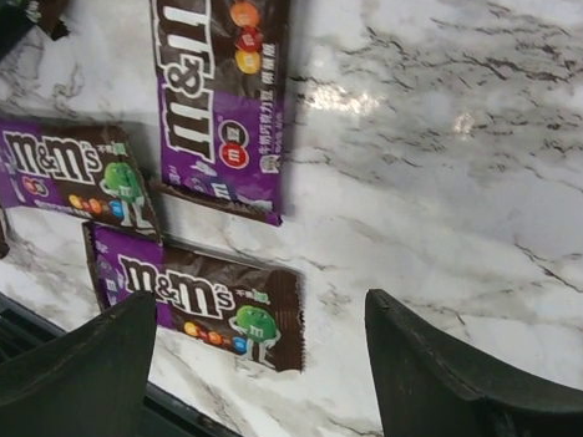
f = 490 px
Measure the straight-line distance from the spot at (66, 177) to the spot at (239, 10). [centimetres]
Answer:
14.7 cm
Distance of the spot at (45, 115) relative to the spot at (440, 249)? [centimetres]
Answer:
21.5 cm
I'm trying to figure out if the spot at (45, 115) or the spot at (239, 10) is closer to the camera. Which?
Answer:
The spot at (239, 10)
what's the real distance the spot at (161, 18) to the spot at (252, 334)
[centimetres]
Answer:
14.8 cm
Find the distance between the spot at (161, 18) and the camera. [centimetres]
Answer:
16.8 cm
